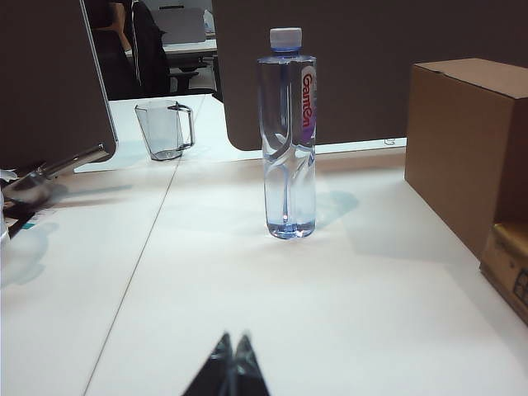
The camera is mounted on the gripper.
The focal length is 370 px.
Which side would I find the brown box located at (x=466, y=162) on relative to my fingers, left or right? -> right
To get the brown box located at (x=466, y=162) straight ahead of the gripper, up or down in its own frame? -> down
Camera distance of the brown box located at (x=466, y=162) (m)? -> 0.401 m
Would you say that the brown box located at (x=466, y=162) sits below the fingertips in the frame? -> no
